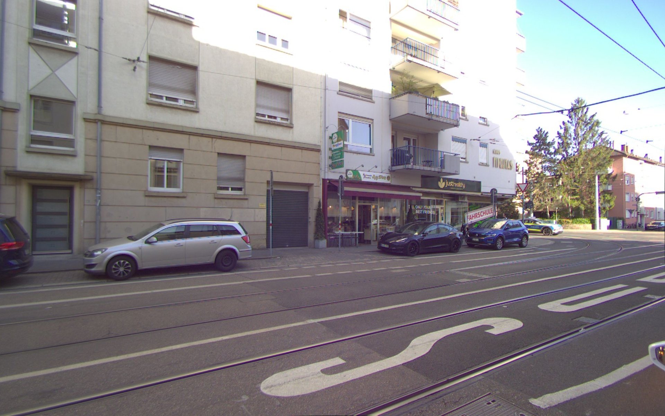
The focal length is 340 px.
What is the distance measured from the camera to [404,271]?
9.26 m

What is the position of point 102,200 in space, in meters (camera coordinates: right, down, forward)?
(-8.04, -0.33, 11.79)

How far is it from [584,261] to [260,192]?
1225 cm

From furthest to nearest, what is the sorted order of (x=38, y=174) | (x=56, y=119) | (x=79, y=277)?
(x=56, y=119) → (x=38, y=174) → (x=79, y=277)

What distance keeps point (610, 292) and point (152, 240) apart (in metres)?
10.7

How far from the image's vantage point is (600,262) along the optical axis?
36.4 feet

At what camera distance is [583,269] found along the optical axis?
951cm

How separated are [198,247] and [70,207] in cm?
535

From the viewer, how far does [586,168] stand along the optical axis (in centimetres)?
5115

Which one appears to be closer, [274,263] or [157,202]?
[274,263]

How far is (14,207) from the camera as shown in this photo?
415 inches

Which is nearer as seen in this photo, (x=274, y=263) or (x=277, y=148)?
(x=274, y=263)

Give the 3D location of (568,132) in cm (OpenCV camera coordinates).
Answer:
(3634, -1163, 5314)

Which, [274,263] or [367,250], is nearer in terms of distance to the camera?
[274,263]

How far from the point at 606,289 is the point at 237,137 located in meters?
13.0

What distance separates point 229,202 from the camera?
1422 centimetres

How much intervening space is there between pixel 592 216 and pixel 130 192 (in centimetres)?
6193

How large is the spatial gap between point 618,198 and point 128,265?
72.5 m

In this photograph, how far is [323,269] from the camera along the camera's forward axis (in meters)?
9.89

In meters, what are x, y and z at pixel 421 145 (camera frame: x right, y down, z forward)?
(5.65, -4.09, 22.31)

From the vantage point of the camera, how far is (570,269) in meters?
9.51

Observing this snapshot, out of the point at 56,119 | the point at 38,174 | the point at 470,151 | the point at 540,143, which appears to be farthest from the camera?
the point at 540,143

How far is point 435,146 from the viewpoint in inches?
845
